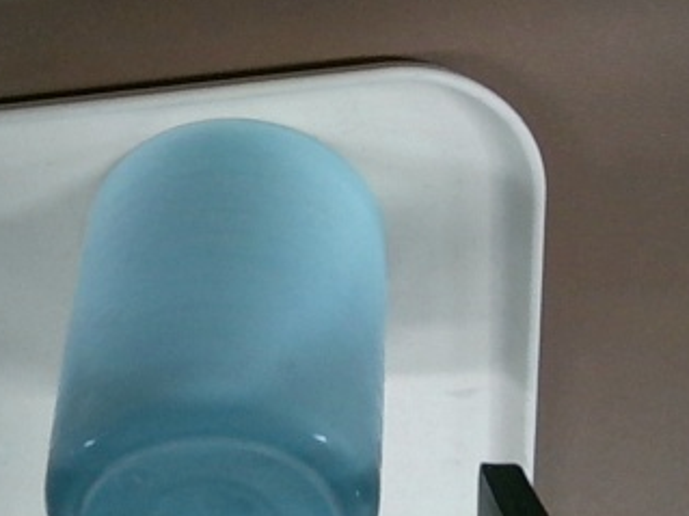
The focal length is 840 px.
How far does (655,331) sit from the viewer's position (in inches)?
9.48

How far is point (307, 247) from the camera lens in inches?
6.58

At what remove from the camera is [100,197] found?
19.5 centimetres

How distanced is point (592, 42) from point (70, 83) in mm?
121

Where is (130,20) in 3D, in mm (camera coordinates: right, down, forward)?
(-48, -53, 180)

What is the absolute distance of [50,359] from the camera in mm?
226

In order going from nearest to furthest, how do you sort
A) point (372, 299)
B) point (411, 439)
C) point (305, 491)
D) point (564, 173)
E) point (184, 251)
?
1. point (305, 491)
2. point (184, 251)
3. point (372, 299)
4. point (564, 173)
5. point (411, 439)

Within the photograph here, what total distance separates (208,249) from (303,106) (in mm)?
50

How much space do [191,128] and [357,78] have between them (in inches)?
1.58

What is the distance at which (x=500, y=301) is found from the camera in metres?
0.23

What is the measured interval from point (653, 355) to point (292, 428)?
0.15 meters

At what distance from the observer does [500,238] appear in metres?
0.22

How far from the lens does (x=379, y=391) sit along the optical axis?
162 mm

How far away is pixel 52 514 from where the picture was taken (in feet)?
0.45

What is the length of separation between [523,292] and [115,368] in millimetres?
122

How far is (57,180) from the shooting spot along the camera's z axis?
19.8 centimetres

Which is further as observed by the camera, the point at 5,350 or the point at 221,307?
the point at 5,350

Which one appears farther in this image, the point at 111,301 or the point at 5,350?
the point at 5,350

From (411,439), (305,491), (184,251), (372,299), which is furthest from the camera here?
(411,439)

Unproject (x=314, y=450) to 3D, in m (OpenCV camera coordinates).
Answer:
(-0.005, 0.030, 0.135)

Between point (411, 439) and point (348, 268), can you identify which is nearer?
point (348, 268)

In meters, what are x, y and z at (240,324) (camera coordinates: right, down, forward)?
(-0.018, 0.011, 0.145)
